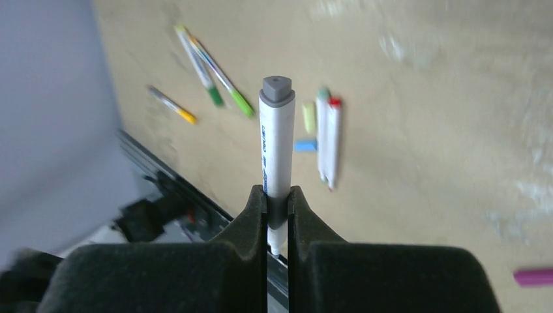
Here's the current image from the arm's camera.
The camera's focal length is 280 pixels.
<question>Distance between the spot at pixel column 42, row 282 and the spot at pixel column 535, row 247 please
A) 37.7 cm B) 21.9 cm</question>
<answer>A</answer>
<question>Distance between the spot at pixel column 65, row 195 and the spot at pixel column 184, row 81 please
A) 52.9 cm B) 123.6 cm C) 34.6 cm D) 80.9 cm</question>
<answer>A</answer>
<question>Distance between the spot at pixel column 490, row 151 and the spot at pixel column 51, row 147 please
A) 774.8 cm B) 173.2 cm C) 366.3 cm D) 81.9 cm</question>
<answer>D</answer>
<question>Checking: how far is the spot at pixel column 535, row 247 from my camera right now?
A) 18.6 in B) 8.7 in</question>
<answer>B</answer>
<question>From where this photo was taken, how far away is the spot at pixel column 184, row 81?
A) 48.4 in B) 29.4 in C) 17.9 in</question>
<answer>C</answer>
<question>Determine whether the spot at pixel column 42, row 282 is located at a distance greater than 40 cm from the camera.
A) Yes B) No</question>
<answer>B</answer>
